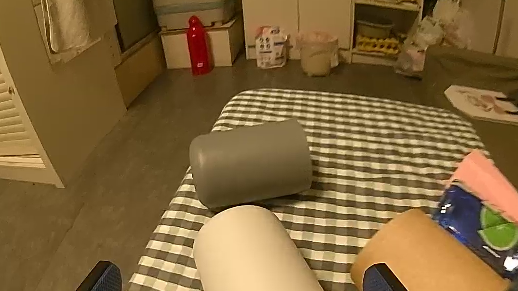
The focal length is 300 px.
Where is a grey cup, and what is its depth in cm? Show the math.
Pixel: (250, 162)
Endpoints: (192, 175), (310, 152)
Size in the image = sqrt((310 - 192)^2 + (175 - 152)^2) = 120 px
True size ≈ 10.1 cm
Distance = focal length * true size / size in the image = 300 * 10.1 / 120 = 25.2 cm
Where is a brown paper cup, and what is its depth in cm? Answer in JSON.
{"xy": [428, 266], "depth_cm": 13.7}
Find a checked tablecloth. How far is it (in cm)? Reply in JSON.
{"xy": [374, 144], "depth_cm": 34.2}
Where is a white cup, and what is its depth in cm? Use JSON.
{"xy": [262, 290], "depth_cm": 15.1}
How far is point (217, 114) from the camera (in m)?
1.419
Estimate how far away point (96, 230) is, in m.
0.931
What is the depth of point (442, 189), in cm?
27.6
